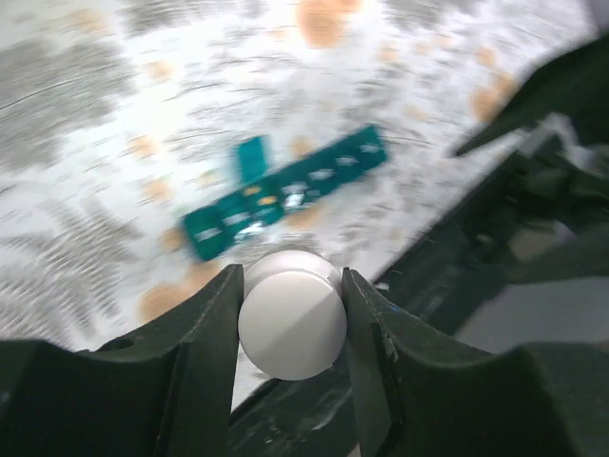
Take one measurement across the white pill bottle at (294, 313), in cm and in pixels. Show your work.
Real size ≈ 3.7 cm
Edges: (240, 313), (344, 313)
Apparent size = 344 - 240 = 104 px
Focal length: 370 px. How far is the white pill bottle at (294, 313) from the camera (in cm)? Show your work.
Depth = focal length · real size / apparent size = 370 · 3.7 / 104 = 13.2 cm
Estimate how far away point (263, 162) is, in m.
0.300
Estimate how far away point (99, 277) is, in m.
0.287
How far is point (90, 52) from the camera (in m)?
0.275
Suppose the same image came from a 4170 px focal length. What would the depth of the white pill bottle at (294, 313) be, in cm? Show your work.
Depth = focal length · real size / apparent size = 4170 · 3.7 / 104 = 148.4 cm
